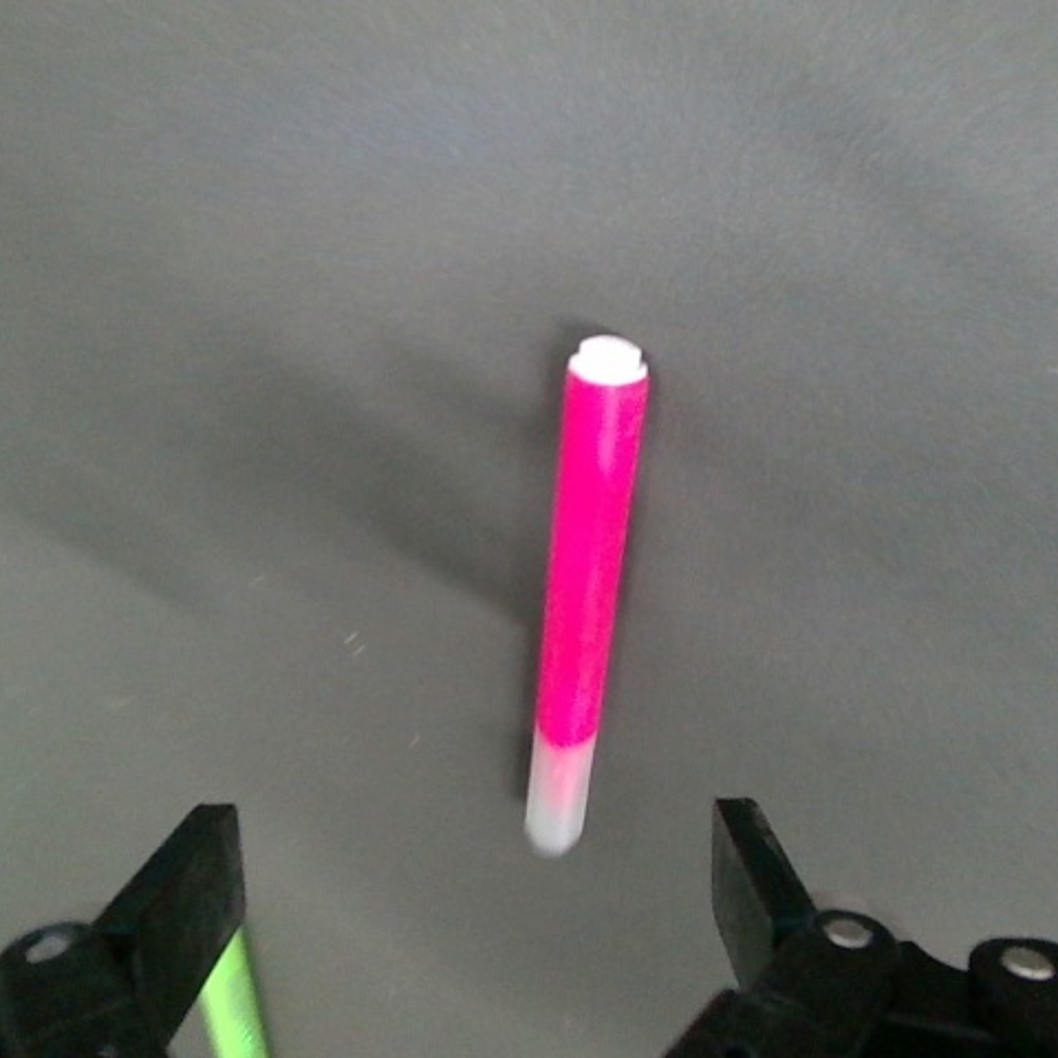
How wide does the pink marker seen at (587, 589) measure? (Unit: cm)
1.6 cm
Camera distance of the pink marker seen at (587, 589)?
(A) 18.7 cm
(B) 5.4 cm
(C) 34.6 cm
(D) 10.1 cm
(A) 18.7 cm
